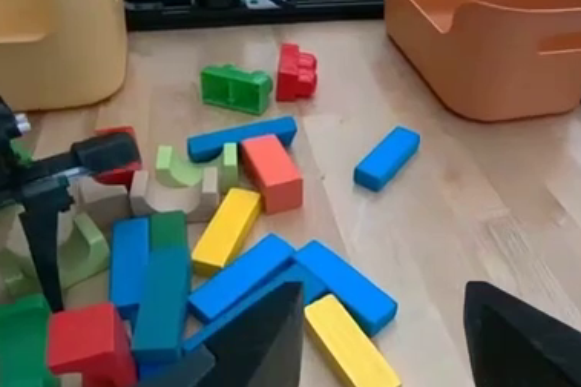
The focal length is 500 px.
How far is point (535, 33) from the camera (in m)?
0.408
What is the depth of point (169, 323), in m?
0.279
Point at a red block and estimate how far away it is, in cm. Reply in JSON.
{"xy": [298, 63], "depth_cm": 49.2}
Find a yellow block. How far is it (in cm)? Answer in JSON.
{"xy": [370, 380], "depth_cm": 27.5}
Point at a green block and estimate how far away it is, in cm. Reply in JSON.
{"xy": [236, 89], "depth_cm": 46.7}
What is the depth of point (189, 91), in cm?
50.2
